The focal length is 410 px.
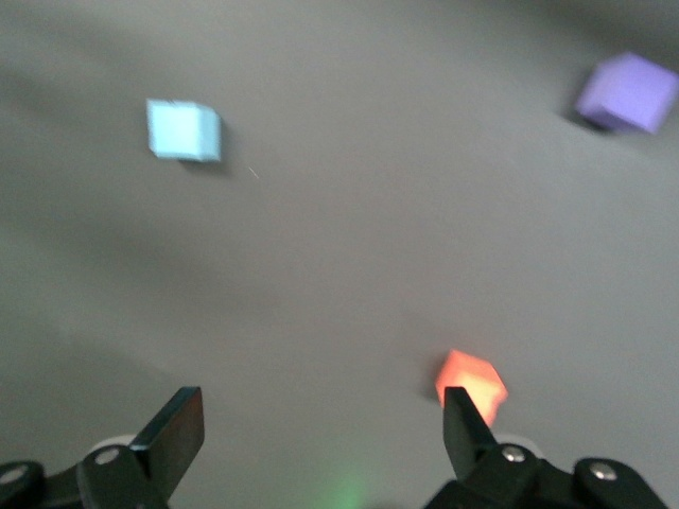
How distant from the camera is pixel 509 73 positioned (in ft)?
1.656

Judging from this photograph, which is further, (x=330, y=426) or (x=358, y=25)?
(x=330, y=426)

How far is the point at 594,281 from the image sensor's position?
555 millimetres

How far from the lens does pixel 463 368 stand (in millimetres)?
564

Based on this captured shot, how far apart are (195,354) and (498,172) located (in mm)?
505

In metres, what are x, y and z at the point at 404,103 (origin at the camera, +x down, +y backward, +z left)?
(-0.194, -0.521, -0.080)

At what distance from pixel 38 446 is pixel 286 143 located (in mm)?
651

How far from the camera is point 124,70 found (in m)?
0.536

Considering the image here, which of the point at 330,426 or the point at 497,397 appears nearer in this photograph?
the point at 497,397

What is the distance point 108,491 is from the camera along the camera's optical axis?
0.093 meters

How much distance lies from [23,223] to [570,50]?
774 mm

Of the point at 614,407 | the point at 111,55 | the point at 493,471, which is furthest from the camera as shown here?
the point at 614,407

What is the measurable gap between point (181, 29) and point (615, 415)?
0.805m

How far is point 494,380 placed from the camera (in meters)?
0.562

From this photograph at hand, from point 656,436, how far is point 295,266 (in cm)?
58.5

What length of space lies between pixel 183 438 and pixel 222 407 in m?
0.550

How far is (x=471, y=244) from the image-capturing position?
0.555 m

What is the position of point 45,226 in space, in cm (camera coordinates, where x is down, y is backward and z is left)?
(-4.3, -59.1, 43.2)

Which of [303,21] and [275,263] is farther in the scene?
[275,263]

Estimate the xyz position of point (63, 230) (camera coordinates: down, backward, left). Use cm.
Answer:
(-3.7, -59.1, 40.5)

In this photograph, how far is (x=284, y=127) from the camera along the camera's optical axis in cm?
53.9

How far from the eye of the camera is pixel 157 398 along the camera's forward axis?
64.2 centimetres

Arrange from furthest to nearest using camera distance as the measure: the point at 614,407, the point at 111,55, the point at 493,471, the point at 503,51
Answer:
the point at 614,407 > the point at 111,55 > the point at 503,51 > the point at 493,471
